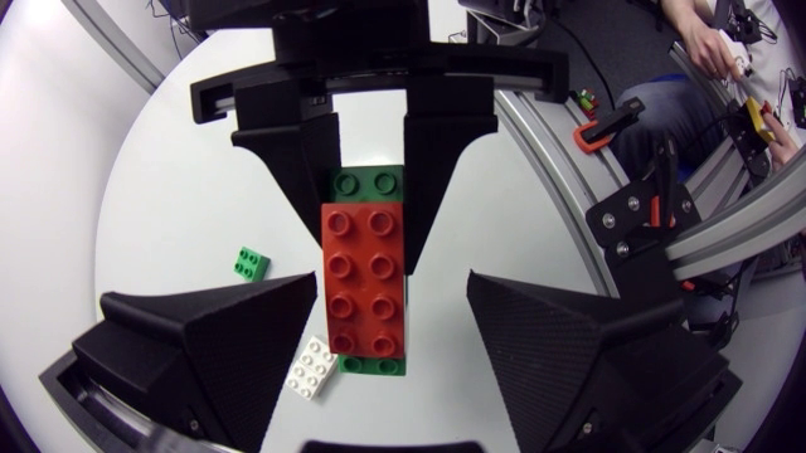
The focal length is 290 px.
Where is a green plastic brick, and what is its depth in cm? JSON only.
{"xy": [369, 185], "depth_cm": 11.4}
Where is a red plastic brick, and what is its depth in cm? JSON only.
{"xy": [367, 283], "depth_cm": 10.3}
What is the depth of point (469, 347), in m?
0.231
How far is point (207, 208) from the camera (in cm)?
34.9
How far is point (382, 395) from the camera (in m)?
0.228
